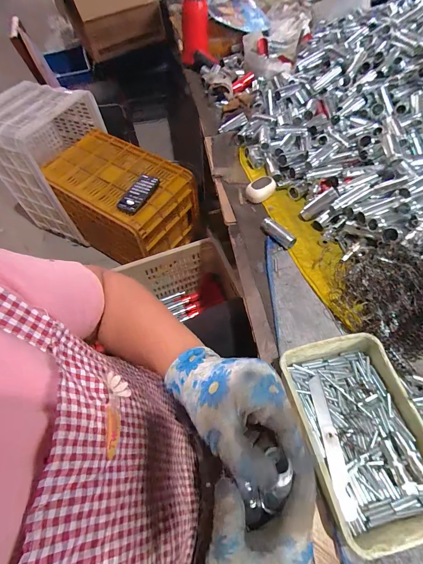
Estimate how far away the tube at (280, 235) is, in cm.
51.4
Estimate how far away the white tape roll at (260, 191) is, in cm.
57.1
